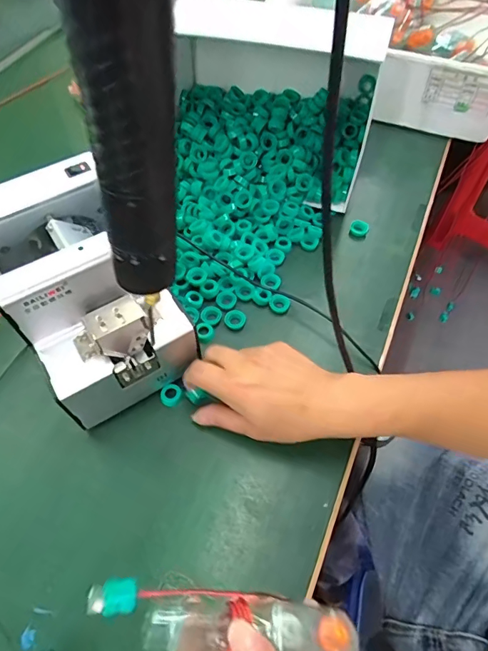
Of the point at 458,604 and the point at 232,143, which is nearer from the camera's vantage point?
the point at 458,604

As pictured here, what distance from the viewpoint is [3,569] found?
347mm

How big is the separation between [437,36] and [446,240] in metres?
0.687

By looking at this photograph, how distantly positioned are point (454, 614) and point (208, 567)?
269 millimetres

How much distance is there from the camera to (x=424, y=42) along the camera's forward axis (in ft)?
2.254

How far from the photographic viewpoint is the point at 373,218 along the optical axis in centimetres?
55.0

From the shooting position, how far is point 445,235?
4.105ft

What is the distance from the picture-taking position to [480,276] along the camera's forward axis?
128.7cm

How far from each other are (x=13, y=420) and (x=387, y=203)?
0.500 m

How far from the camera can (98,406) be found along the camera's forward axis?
1.320 ft

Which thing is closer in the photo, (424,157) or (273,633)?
(273,633)

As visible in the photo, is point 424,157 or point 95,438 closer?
point 95,438

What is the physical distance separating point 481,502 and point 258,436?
296mm

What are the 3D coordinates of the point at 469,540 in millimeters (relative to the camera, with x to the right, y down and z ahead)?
(245, 233, 469)

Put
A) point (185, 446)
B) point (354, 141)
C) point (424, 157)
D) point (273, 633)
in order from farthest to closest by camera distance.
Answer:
1. point (424, 157)
2. point (354, 141)
3. point (185, 446)
4. point (273, 633)

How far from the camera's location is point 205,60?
1.893 ft

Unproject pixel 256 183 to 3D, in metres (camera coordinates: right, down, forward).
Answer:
(0.016, -0.184, 0.558)

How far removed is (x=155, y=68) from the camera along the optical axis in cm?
16.1

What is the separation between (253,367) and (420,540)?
313 mm

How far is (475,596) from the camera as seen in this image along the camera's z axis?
0.431 m

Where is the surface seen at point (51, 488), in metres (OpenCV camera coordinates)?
(-0.171, 0.144, 0.383)

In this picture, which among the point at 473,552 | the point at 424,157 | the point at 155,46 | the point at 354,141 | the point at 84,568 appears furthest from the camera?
the point at 424,157

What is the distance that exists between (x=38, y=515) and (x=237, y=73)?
56.7 centimetres
